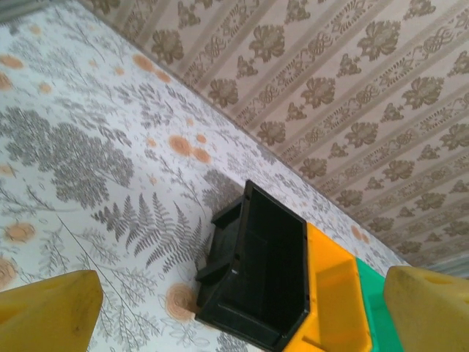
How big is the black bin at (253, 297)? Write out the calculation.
True size: about 18.0 cm
Opposite edges: (240, 337), (278, 202)
Apparent size = sqrt((278 - 240)^2 + (337 - 202)^2) = 140 px
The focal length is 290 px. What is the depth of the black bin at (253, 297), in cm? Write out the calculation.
Distance = focal length * true size / apparent size = 290 * 18.0 / 140 = 37.3 cm
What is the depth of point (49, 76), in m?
0.37
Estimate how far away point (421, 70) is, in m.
0.52
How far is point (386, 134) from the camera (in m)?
0.61
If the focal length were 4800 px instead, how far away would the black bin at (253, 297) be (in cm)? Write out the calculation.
Distance = focal length * true size / apparent size = 4800 * 18.0 / 140 = 617.1 cm
